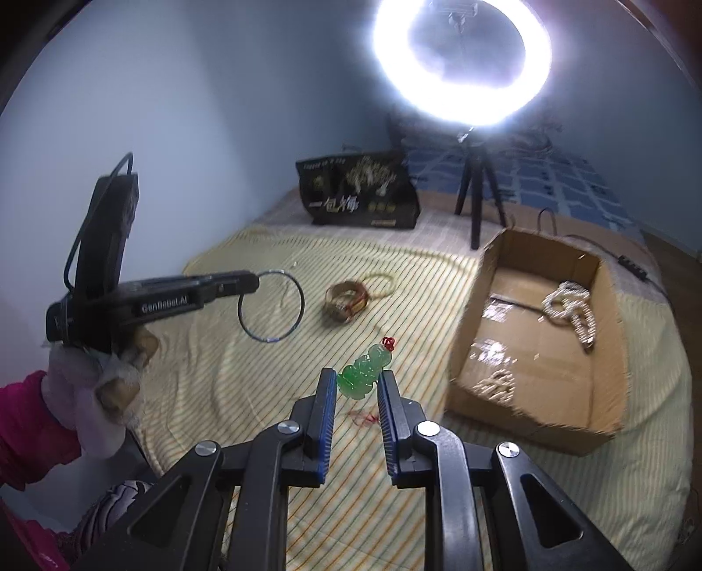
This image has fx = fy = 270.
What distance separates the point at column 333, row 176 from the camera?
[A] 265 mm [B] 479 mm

[B] 479 mm

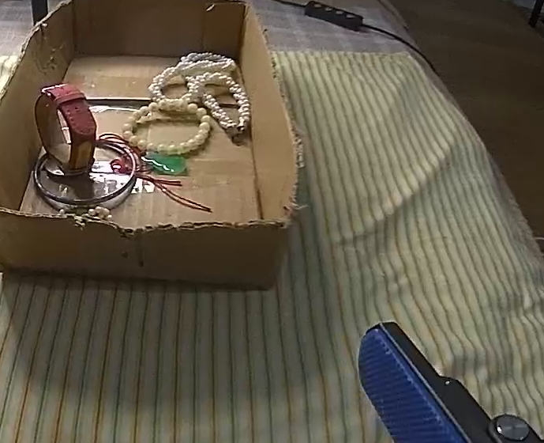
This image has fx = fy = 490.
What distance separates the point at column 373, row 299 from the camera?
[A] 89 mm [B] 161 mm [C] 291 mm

[C] 291 mm

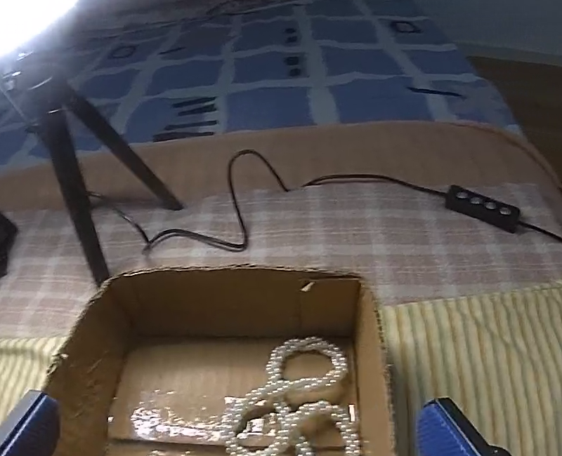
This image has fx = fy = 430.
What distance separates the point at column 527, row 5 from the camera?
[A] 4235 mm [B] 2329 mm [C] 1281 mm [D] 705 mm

[C] 1281 mm

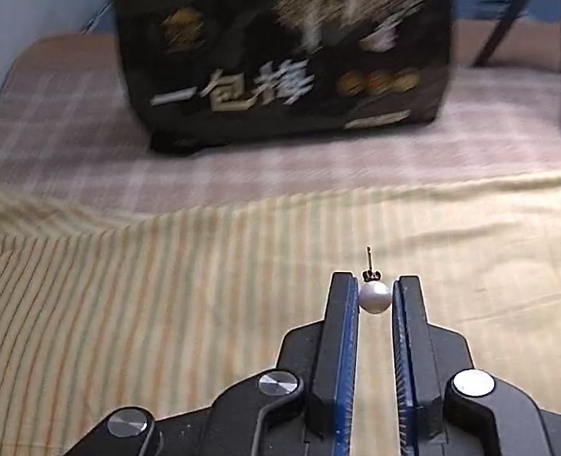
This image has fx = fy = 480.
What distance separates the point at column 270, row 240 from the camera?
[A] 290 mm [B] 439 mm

[A] 290 mm

